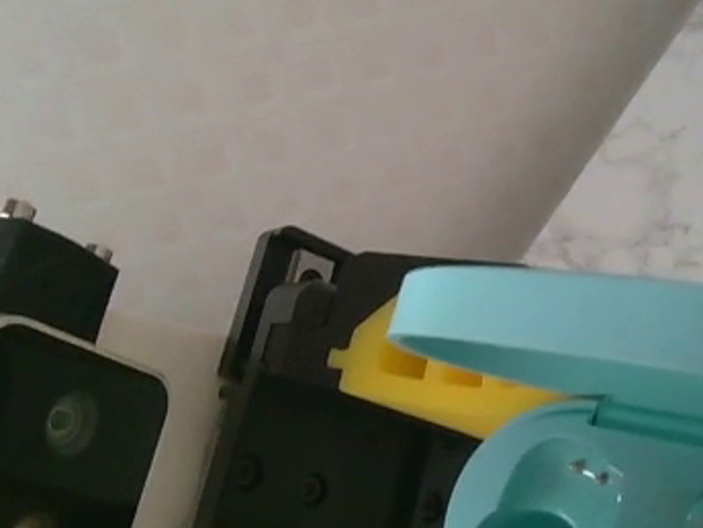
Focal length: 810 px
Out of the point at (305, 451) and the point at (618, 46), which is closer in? point at (305, 451)
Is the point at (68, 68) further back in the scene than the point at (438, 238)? nope
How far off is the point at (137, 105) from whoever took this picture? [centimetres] 61.5
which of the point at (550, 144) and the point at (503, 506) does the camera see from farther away point at (550, 144)
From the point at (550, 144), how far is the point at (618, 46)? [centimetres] 10.6
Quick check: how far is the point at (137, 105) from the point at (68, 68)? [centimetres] 5.3
